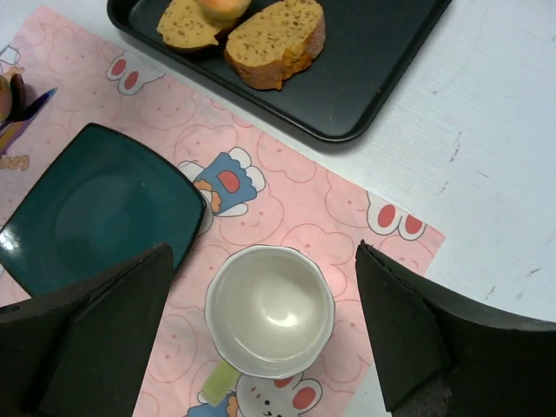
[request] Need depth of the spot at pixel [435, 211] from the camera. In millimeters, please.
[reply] 321 mm
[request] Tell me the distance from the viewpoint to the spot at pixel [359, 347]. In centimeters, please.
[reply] 30 cm
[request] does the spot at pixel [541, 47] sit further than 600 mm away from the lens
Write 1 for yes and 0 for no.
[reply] 0
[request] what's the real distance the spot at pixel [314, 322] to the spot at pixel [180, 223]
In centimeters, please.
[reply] 16 cm
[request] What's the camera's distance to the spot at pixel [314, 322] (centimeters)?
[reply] 30 cm
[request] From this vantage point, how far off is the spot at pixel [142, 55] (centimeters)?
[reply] 40 cm
